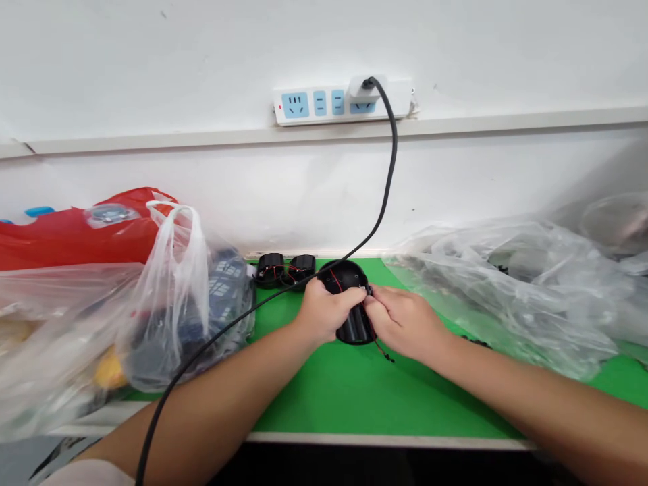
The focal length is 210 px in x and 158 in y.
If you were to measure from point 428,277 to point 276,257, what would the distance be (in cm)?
32.6

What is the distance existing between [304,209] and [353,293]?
269 mm

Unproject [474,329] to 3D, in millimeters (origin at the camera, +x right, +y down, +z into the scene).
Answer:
(227, 174, 318)

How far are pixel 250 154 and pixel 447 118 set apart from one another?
315 mm

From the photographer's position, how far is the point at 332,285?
0.302 m

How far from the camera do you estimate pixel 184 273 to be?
21.4 centimetres

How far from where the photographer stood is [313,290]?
0.920 ft

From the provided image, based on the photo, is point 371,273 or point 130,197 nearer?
point 130,197

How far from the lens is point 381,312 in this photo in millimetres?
240

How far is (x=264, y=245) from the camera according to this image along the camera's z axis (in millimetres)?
537

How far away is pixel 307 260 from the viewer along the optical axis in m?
0.471

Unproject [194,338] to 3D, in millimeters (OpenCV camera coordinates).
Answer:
(-137, 134, 226)

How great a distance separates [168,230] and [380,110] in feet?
1.105

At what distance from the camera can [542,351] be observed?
0.259 m

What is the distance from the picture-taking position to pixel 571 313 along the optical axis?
27.0 cm

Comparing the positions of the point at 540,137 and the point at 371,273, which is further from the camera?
the point at 371,273

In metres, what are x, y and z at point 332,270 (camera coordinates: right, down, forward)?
(0.013, 0.051, 0.290)

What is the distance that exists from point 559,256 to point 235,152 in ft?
1.909

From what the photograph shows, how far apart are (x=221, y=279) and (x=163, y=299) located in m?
0.104

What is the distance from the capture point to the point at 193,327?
8.86 inches
